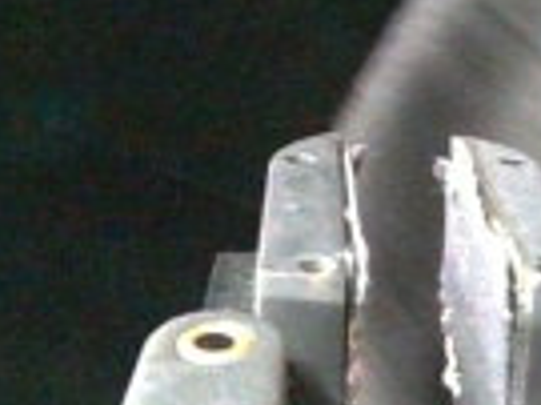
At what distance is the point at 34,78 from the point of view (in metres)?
1.17

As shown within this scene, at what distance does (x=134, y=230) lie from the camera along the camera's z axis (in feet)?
4.16

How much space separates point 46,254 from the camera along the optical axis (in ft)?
4.10

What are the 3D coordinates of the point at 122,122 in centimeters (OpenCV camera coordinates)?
(-20.3, -11.2, 121.6)

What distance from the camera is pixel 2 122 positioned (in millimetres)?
1176

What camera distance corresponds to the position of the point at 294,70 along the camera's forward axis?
1249mm

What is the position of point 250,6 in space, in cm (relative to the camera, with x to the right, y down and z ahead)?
(-2.7, -27.5, 120.7)

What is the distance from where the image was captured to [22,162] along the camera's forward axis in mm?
1200

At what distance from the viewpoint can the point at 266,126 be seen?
1.26 metres

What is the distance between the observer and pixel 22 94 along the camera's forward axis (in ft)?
3.85

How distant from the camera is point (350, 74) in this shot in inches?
50.06

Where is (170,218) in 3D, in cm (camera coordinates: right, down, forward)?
(-14.3, 2.2, 127.5)
